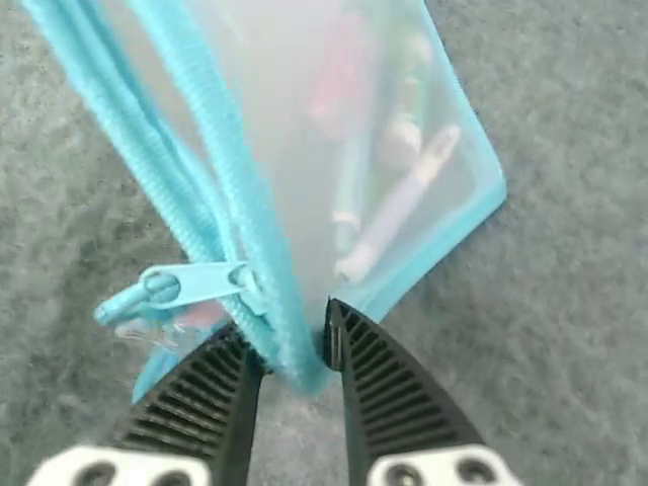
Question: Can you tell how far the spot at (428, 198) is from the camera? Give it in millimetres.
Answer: 234 millimetres.

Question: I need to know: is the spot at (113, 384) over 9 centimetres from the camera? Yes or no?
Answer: Yes.

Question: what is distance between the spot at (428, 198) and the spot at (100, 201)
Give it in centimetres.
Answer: 17.0 centimetres.

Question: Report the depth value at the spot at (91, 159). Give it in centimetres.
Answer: 24.8 centimetres.

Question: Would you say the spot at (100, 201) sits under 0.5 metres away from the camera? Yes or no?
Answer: Yes.

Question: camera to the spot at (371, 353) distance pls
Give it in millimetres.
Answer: 110 millimetres.

